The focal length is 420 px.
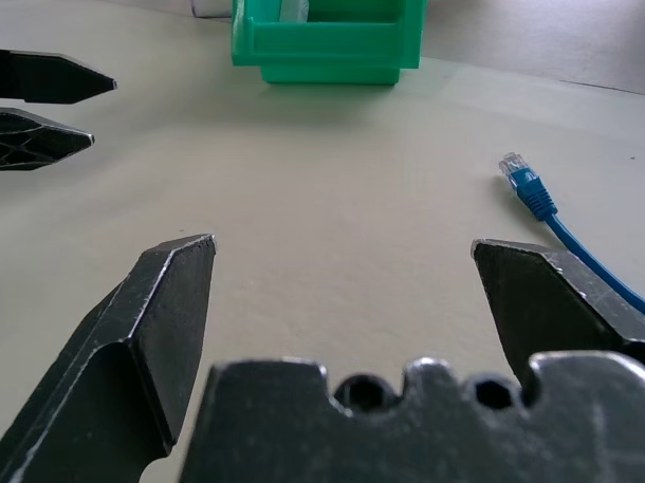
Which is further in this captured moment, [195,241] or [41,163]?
[41,163]

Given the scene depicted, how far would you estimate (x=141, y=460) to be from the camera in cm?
6.4

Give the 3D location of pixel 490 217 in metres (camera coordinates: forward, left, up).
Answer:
(0.202, -0.081, 0.012)

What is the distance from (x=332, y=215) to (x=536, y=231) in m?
0.096

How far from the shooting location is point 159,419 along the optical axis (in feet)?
0.213

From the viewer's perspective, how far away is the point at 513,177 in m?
0.206

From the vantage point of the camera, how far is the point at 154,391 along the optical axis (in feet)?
0.205

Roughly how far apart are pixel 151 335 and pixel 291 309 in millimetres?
116

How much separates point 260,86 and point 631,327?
29.2 cm

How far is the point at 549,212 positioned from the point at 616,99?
0.433 feet

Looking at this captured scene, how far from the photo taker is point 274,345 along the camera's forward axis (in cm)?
16.7

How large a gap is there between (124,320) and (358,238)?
14.9 centimetres

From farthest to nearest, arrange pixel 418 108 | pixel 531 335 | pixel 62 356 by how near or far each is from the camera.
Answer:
1. pixel 418 108
2. pixel 531 335
3. pixel 62 356

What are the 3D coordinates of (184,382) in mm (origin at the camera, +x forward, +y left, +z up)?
(74, 25, -25)

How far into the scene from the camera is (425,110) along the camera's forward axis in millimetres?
268

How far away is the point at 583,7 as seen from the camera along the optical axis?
0.349 meters

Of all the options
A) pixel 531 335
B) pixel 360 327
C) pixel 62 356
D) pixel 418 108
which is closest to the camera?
pixel 62 356

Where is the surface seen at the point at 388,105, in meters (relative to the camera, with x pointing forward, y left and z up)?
(0.276, -0.043, 0.090)

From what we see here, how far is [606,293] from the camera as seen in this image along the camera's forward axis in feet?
0.221

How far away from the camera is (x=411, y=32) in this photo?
27.2 cm

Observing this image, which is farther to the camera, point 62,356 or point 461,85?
point 461,85

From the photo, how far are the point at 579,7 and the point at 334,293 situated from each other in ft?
1.135
